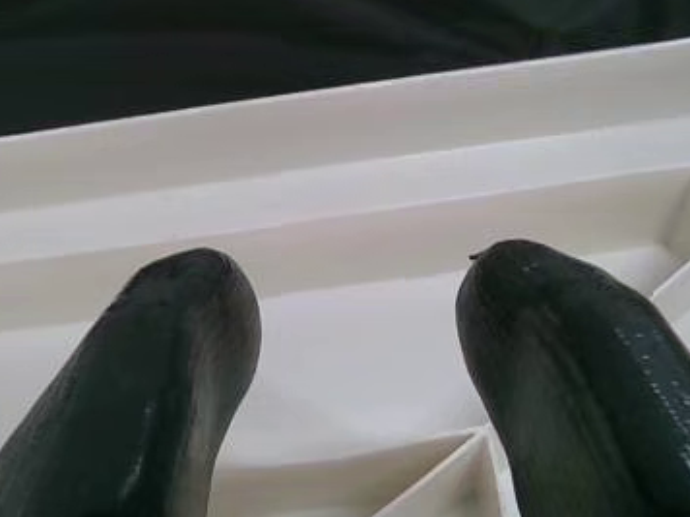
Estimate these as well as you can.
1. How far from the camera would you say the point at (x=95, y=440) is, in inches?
About 2.4 inches
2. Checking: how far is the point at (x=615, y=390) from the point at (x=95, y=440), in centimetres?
About 4.2 centimetres
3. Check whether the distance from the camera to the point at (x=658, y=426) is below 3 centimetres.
No
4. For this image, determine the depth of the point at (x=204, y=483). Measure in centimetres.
About 7.3 centimetres
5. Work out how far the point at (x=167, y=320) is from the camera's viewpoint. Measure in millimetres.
About 74 millimetres
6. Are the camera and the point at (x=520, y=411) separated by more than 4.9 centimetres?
Yes
